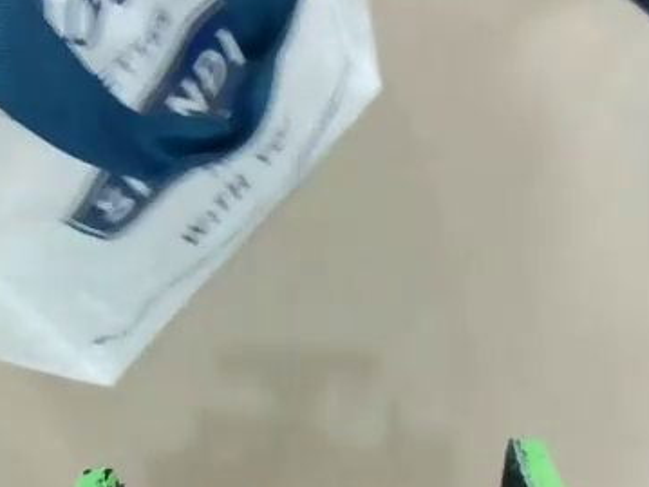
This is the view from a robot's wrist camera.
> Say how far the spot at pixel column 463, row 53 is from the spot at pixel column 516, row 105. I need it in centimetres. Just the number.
4.7
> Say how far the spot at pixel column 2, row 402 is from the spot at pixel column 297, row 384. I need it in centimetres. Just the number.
16.5
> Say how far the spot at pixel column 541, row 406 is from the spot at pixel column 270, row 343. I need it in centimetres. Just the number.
16.2
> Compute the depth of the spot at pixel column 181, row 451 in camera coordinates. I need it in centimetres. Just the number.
33.1
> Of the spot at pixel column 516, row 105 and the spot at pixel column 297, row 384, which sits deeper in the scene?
spot at pixel column 516, row 105
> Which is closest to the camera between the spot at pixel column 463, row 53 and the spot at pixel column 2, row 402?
spot at pixel column 2, row 402
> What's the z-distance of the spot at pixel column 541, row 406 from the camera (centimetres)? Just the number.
36.1
